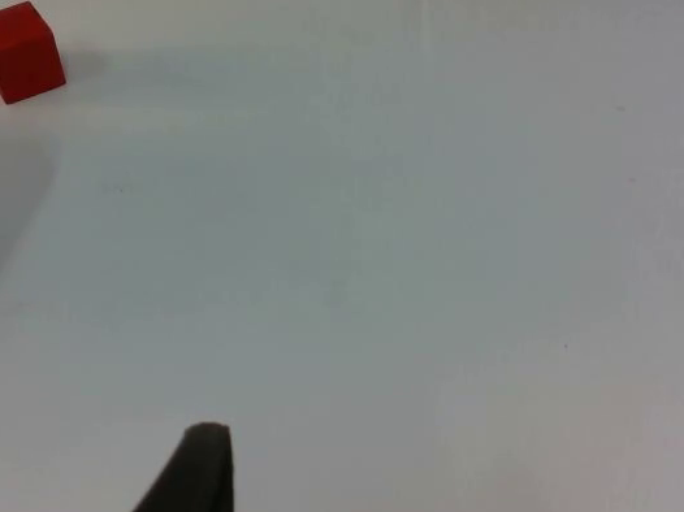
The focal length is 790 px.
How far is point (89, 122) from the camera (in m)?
0.59
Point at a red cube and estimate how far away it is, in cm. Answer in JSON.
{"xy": [16, 51], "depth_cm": 58.0}
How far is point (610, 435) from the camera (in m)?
0.42
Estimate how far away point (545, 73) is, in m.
0.62
